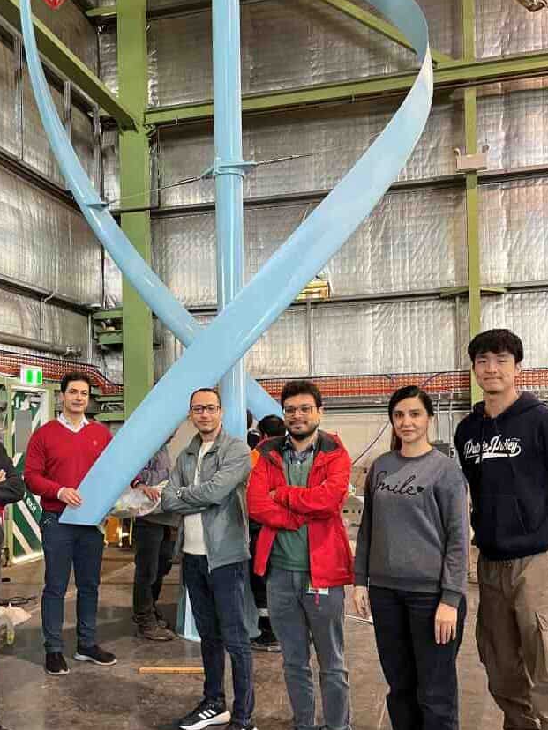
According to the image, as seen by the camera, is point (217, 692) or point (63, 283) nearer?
point (217, 692)

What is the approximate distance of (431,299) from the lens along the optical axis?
8.54m

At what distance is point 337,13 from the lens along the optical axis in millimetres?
8886

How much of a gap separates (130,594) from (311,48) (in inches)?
273

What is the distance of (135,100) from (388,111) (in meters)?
3.12

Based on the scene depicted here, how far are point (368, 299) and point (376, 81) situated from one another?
249 cm

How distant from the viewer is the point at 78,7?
30.0 ft

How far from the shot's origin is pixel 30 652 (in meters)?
3.91

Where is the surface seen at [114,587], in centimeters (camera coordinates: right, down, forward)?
(-133, 186, 571)

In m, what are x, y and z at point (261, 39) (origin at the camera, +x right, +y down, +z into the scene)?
(-0.16, -4.10, 9.10)

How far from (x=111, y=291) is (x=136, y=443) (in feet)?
20.7

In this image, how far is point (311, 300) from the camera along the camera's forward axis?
872 cm

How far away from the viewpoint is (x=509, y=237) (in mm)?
8419

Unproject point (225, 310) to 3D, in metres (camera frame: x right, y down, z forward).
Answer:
(-0.25, -0.27, 3.59)

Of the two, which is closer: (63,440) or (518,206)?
(63,440)

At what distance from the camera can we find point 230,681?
342cm

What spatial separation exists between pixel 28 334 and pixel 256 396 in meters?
4.09

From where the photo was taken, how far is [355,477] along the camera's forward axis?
25.2ft

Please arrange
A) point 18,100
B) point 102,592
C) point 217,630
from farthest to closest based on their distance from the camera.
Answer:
point 18,100 → point 102,592 → point 217,630

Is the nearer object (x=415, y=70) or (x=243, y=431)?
(x=243, y=431)

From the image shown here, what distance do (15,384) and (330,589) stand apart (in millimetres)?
5108

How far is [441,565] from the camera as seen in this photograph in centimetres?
219

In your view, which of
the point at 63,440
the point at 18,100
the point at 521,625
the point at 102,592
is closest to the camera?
the point at 521,625
